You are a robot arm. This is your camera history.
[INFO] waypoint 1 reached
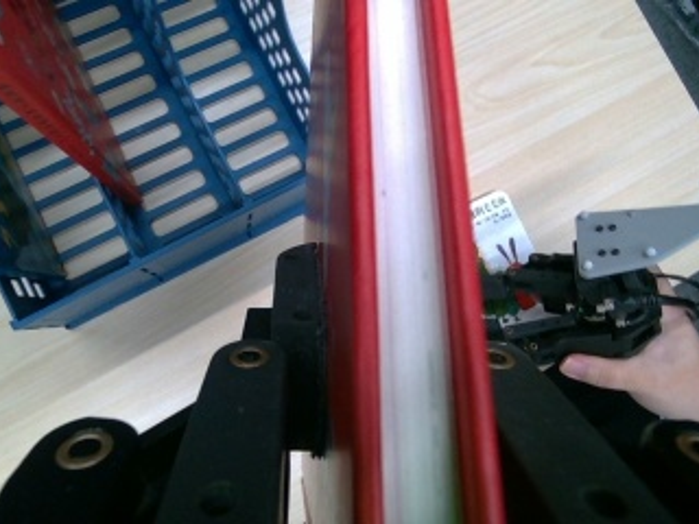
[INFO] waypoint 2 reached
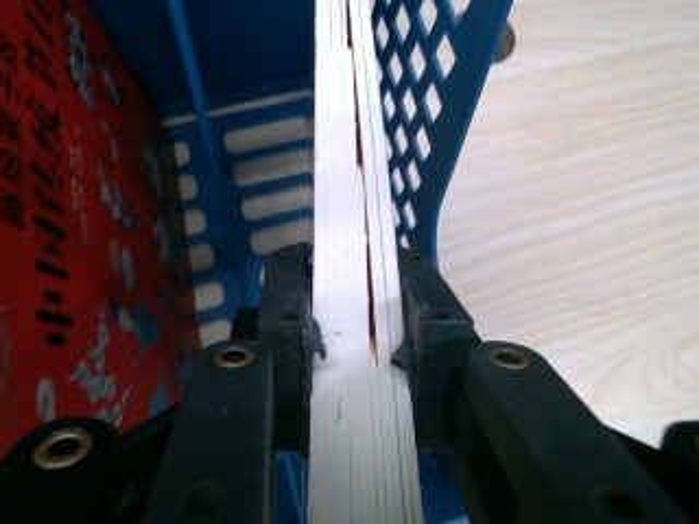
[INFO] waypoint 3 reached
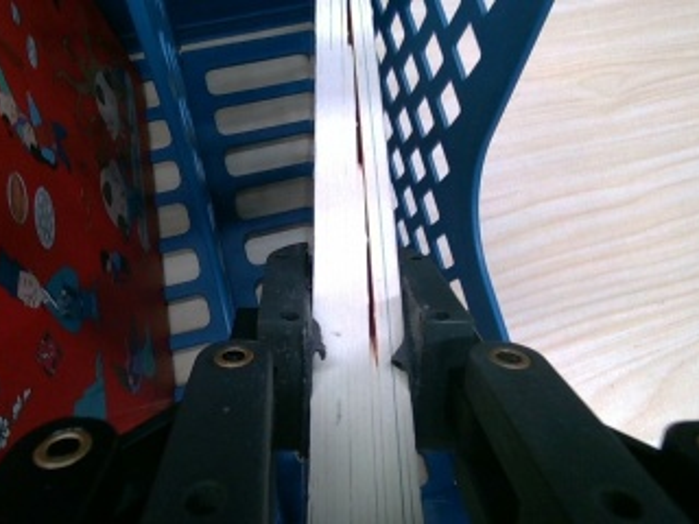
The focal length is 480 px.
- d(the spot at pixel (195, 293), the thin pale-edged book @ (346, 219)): 14.1 centimetres
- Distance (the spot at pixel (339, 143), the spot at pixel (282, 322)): 5.8 centimetres
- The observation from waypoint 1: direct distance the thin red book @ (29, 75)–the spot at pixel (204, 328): 23.7 centimetres
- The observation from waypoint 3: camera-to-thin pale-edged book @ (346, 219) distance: 10.5 centimetres
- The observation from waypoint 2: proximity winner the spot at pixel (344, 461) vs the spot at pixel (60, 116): The spot at pixel (344, 461)
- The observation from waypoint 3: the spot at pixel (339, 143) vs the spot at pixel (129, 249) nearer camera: The spot at pixel (339, 143)
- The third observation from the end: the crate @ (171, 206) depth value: 39.0 centimetres
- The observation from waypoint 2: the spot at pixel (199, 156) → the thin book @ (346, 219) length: 22.3 centimetres
